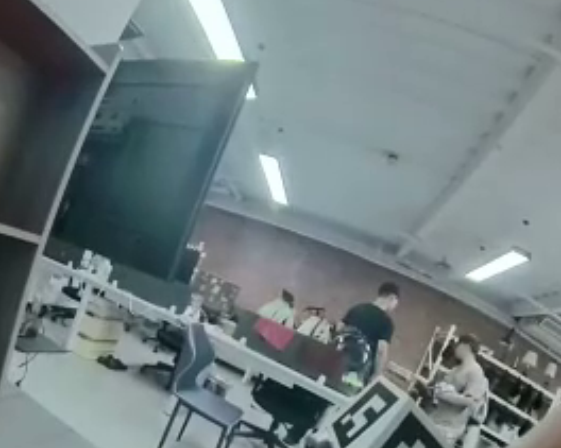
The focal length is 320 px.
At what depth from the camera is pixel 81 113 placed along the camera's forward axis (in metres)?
0.429

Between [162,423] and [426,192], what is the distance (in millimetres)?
3454

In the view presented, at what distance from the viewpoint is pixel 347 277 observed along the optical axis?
478.2cm

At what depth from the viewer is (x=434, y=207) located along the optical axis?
12.568 feet

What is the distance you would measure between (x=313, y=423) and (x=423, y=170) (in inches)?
100.59

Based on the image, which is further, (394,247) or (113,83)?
(394,247)

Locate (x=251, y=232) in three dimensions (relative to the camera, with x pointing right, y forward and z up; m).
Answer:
(-0.417, 4.966, -0.119)

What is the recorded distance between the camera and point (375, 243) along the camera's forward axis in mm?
4963

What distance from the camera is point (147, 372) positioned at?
282.7cm

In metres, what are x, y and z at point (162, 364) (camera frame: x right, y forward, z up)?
(-1.209, 3.029, -1.469)

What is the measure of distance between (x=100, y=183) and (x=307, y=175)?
358.1 centimetres

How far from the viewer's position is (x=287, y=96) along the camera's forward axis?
312.0 cm

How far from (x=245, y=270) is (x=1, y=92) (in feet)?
14.650

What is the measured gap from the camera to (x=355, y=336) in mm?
2275

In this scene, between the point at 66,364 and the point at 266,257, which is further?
the point at 266,257

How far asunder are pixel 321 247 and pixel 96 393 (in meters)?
3.729

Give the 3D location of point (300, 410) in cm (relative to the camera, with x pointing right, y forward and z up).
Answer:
(22.9, 216.3, -133.5)

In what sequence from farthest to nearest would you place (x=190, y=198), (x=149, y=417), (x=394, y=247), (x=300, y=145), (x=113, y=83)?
(x=394, y=247) > (x=300, y=145) > (x=149, y=417) > (x=113, y=83) > (x=190, y=198)

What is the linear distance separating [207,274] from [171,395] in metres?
1.208

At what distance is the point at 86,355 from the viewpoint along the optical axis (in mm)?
2369

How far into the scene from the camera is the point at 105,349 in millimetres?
2577

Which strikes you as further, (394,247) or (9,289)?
(394,247)

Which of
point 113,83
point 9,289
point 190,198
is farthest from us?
point 113,83
